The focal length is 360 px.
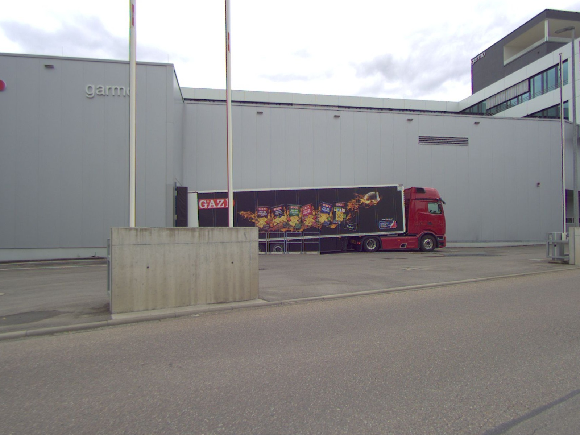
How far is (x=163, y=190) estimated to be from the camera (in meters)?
17.9

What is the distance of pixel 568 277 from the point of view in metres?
10.5

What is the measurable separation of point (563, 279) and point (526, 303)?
4235mm

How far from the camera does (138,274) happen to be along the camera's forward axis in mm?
5882

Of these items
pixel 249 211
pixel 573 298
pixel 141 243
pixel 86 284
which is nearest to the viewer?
pixel 141 243

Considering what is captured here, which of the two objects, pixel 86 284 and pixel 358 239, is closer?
pixel 86 284

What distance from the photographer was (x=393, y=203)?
22.1 metres

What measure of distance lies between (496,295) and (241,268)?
5383 mm

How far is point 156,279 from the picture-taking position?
19.6 feet

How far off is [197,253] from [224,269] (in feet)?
2.02

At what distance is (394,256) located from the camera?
16881mm

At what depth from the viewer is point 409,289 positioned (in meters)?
8.35

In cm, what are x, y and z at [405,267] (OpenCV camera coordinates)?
(383, 160, 1199)

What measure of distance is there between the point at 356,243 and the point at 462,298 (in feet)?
47.4

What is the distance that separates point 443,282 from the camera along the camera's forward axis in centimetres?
928

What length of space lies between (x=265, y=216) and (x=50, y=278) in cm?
1218

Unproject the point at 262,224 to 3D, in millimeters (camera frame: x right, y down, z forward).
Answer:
(-1560, 388, 20365)

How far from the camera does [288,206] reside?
20.7 meters

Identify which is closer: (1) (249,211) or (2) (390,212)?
(1) (249,211)

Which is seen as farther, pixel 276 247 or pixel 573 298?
pixel 276 247

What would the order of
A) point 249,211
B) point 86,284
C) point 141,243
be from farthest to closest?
1. point 249,211
2. point 86,284
3. point 141,243

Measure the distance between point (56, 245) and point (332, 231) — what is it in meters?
14.5

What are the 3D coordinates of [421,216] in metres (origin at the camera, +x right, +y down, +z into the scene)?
(8.06, -0.08, 22.37)
